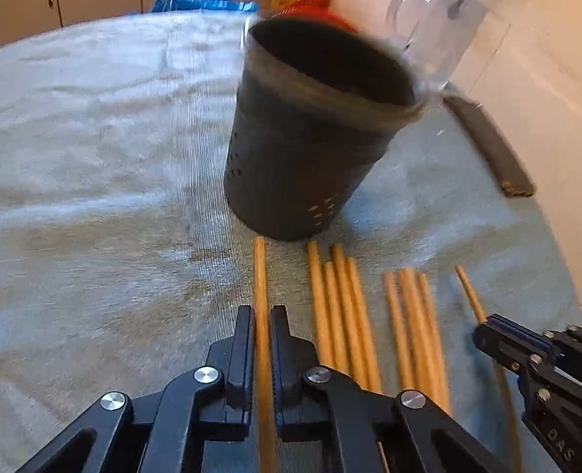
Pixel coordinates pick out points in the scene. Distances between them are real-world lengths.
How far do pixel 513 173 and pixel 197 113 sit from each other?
0.361 meters

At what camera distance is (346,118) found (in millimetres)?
102

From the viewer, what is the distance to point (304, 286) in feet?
0.547

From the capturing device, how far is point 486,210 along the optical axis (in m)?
0.252

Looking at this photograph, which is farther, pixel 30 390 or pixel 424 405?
pixel 30 390

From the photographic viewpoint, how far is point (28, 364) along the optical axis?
0.101 m

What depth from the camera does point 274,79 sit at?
97mm

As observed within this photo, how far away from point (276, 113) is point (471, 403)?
20.7cm

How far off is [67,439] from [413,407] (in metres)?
0.083

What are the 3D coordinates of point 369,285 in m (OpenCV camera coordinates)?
(0.048, 0.029, 0.178)

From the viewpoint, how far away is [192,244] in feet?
0.530

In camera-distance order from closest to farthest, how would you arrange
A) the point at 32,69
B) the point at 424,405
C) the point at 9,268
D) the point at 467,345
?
1. the point at 424,405
2. the point at 9,268
3. the point at 467,345
4. the point at 32,69

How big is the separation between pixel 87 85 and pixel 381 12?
81.2 cm

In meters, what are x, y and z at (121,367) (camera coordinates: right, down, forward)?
(-0.080, 0.063, 0.119)

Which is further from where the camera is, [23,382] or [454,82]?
[454,82]

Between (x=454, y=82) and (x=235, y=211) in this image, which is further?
(x=454, y=82)

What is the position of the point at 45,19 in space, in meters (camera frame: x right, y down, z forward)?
(-0.995, -0.924, 0.690)

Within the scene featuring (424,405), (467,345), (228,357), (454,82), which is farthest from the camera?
(454,82)

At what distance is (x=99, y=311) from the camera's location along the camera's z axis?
0.129 m

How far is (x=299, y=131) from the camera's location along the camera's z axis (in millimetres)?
112

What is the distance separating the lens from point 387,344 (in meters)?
0.161

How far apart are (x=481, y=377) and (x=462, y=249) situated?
0.327 feet

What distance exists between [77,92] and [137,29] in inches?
5.80
